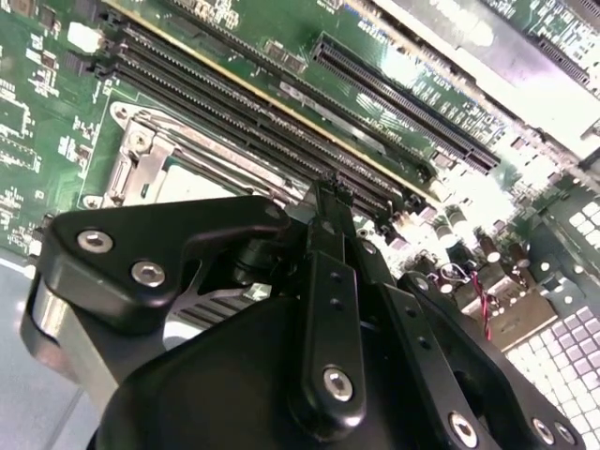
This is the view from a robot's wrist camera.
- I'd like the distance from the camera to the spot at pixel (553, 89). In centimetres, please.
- 7.9 cm.
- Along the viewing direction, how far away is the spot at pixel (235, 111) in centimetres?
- 15.4 cm.
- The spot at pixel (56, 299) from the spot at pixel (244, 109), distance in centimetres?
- 10.7 cm.
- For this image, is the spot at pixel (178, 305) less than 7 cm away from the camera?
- No.
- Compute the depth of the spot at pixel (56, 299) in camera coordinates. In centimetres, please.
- 7.0 cm.
